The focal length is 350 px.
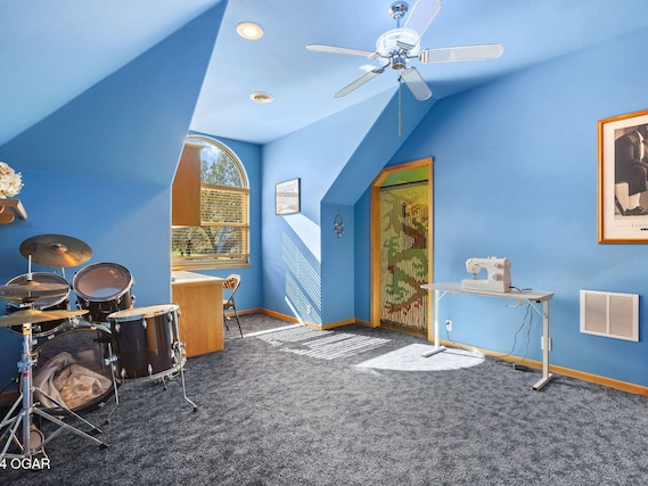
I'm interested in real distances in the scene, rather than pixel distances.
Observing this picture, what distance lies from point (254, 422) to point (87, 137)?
251 cm

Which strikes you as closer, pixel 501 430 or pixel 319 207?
pixel 501 430

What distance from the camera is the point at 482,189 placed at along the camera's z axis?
3.68 metres

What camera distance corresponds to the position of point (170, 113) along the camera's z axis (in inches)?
113

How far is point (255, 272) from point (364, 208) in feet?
7.14

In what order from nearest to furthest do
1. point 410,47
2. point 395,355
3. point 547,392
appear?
point 410,47 → point 547,392 → point 395,355

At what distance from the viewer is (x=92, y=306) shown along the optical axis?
253 cm

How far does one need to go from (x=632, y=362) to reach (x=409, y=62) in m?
3.12

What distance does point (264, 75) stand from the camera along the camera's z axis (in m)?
3.36

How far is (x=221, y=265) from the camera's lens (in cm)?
548

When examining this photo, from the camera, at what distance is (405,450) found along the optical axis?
78.5 inches

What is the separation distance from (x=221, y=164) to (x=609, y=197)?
195 inches

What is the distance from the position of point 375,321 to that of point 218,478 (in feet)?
11.2

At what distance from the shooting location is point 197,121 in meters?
4.67

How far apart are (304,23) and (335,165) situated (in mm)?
2067

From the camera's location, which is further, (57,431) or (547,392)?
(547,392)

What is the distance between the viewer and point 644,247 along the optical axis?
8.86 ft

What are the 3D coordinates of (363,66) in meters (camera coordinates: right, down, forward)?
(0.37, -1.63, 3.18)

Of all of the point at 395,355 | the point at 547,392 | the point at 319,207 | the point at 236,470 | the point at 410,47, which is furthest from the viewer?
the point at 319,207

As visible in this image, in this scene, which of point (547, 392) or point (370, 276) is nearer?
point (547, 392)

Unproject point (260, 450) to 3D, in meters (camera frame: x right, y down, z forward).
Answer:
(-0.37, 1.20, 2.01)

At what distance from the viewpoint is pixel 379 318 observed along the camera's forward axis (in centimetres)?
502

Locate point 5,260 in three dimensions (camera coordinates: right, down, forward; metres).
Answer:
(-2.48, 0.13, 2.74)
